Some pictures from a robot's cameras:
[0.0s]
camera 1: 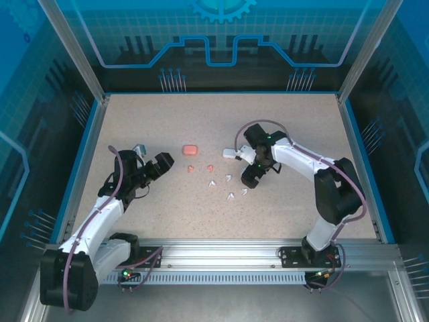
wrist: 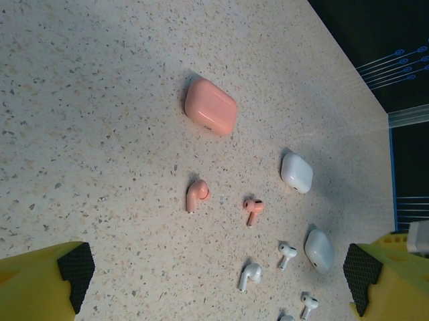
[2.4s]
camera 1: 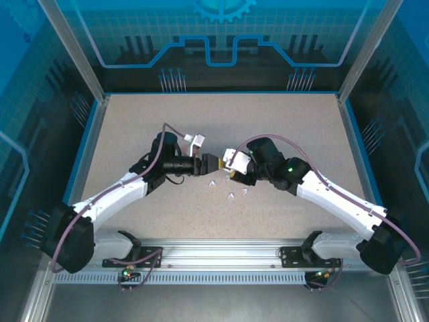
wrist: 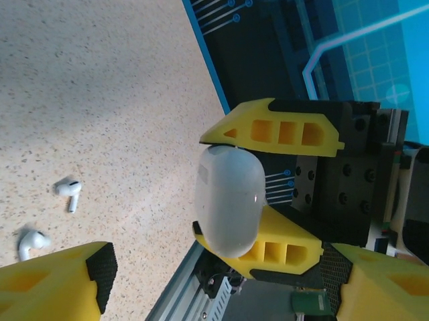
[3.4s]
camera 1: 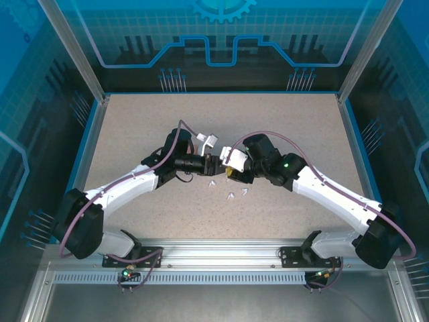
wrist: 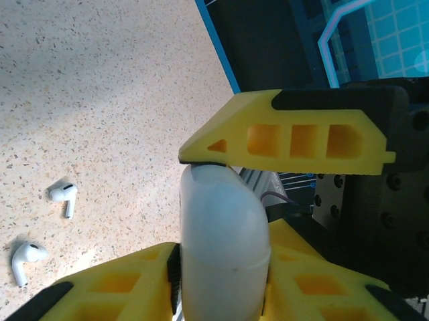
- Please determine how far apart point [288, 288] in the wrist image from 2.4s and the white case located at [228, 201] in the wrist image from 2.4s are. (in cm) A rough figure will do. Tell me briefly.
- It's about 82 cm.
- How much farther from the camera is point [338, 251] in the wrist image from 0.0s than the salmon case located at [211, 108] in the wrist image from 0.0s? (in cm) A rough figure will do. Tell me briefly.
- I'd say 19 cm.
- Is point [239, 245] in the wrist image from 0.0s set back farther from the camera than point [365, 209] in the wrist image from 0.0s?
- No.
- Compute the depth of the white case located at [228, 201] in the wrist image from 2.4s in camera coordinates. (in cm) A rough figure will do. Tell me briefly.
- 9 cm.
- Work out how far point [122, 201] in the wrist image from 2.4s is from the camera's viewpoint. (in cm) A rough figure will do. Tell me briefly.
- 33 cm, roughly.
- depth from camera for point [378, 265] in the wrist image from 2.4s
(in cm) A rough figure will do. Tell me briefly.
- Estimated at 7 cm.
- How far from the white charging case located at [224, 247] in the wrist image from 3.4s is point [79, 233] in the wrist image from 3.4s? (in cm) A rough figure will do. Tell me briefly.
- I get 24 cm.
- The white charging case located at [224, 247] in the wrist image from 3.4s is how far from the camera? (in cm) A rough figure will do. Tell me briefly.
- That's 6 cm.
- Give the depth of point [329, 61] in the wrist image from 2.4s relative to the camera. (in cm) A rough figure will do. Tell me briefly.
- It's 60 cm away.
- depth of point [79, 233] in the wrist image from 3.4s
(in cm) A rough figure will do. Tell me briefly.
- About 25 cm.
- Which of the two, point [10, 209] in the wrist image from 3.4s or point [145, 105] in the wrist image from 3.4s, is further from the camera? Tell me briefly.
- That's point [145, 105] in the wrist image from 3.4s.
